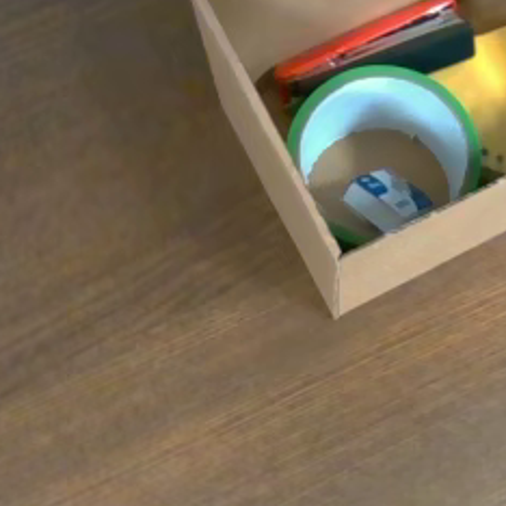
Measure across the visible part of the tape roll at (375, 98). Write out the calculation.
Physical span: about 8.5 cm
Edges: (297, 116), (479, 141)
Span in the image = sqrt((479 - 297)^2 + (141 - 116)^2) = 184 px
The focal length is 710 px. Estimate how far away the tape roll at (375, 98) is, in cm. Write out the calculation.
Distance = focal length * physical span / span in the image = 710 * 8.5 / 184 = 32.8 cm
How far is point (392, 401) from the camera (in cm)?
35.5
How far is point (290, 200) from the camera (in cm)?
29.8
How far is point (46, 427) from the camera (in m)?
0.351
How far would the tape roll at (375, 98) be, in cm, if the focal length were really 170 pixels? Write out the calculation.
Distance = focal length * physical span / span in the image = 170 * 8.5 / 184 = 7.9 cm
